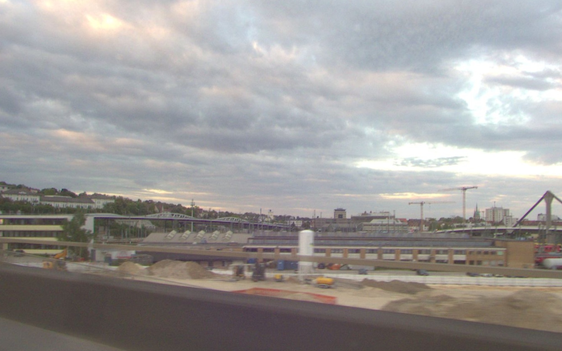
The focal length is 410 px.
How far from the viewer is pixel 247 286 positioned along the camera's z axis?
6536 centimetres

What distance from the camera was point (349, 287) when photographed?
67.4 meters

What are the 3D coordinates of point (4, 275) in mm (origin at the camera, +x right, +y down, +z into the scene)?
(-3743, 1305, 5498)

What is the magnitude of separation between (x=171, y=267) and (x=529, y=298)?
2322 inches

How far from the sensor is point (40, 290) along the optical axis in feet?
16.1

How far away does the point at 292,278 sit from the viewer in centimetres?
7517

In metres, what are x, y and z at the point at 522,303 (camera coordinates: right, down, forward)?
(20.68, 10.50, 34.29)

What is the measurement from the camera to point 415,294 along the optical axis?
235ft

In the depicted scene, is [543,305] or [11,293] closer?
[11,293]

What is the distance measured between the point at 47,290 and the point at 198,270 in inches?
2932

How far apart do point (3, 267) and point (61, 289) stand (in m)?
1.62

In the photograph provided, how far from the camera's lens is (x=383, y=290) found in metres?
66.3

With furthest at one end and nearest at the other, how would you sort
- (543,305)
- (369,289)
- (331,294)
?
(369,289)
(331,294)
(543,305)

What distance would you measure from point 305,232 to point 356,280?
40.3ft

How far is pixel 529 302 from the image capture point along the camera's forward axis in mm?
37338

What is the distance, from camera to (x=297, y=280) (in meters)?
72.7

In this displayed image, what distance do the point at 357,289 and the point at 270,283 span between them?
14930mm

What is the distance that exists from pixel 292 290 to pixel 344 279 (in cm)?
1373

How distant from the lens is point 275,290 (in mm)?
58084

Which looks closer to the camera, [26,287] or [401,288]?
[26,287]

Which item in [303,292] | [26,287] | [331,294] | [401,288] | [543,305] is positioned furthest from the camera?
[401,288]

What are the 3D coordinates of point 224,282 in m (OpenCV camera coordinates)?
(-9.84, 17.90, 70.60)

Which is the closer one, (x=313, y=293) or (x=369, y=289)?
(x=313, y=293)
